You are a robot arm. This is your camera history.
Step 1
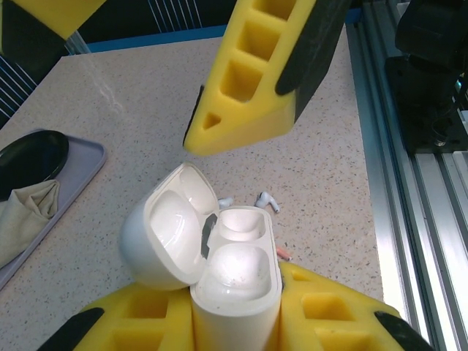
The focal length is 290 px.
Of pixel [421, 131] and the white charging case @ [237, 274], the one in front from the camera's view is the white charging case @ [237, 274].
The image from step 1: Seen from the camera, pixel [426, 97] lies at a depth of 377 mm.
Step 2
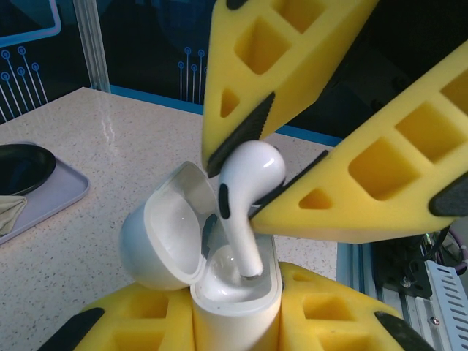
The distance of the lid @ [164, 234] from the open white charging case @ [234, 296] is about 21 mm.
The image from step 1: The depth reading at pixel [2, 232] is 368 mm.
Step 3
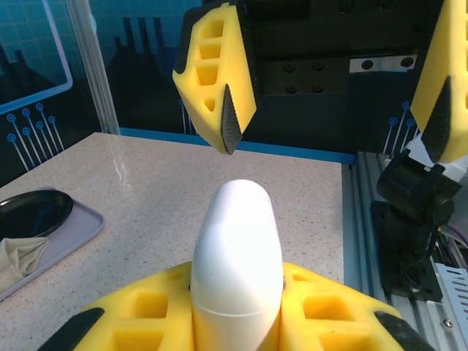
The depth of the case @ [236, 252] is 59 mm.
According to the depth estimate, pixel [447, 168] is 342 mm from the camera.
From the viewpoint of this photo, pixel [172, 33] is 702 mm away.
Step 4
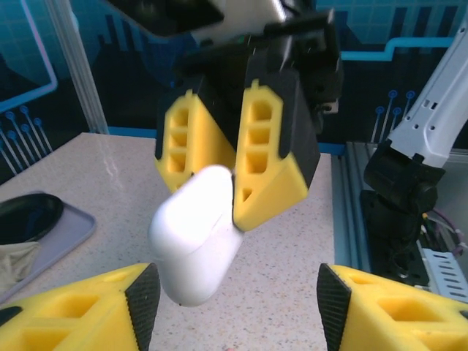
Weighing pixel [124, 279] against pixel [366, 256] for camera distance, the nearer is pixel [124, 279].
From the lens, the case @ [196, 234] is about 96 mm away.
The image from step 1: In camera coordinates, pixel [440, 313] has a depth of 257 mm.
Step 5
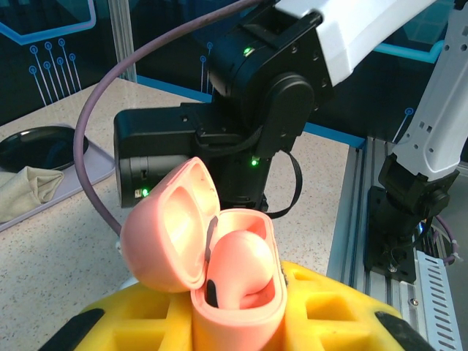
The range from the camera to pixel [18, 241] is 394 mm.
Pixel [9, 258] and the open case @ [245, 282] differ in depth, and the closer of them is the open case @ [245, 282].
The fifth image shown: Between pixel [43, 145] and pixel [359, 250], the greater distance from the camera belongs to pixel [43, 145].
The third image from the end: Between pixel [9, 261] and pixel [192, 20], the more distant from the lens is pixel [9, 261].
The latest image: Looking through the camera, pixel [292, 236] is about 452 mm away.
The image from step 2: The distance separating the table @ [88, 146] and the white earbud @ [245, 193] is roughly 581 mm.
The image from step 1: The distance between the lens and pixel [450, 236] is 296 mm.
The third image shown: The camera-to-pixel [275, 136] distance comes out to 763 mm.
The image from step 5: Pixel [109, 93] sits 761 mm from the camera.
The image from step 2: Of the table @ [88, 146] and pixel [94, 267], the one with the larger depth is the table @ [88, 146].
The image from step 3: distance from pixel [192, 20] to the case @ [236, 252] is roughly 111 mm
